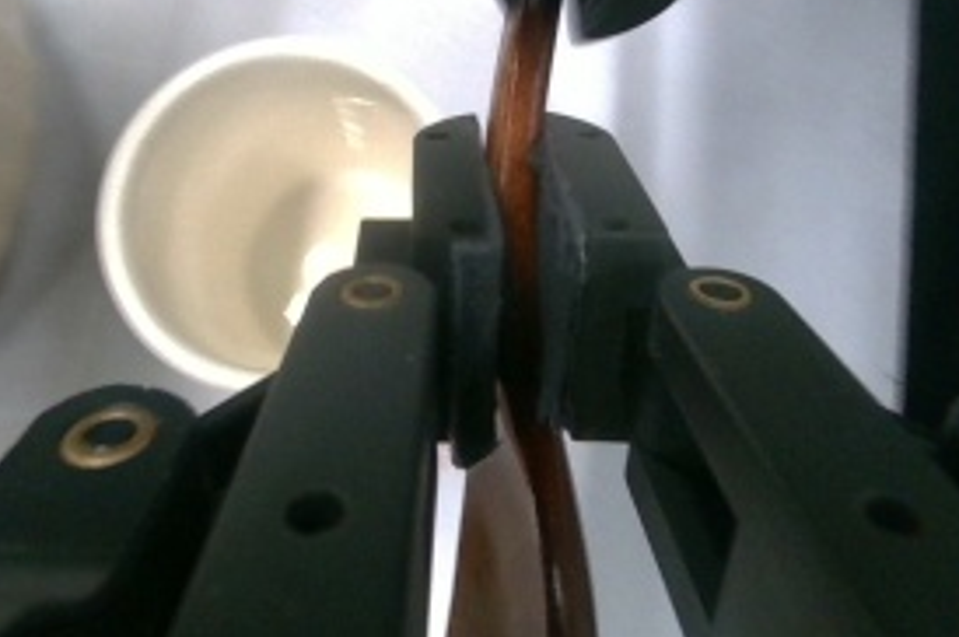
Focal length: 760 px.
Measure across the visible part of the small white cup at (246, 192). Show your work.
True span ≈ 6.2 cm
Edges: (130, 328), (370, 49)
Span in the image = √((370 - 130)² + (328 - 49)²) = 368 px
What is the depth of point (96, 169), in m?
0.204
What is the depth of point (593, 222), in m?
0.069
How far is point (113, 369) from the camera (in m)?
0.194
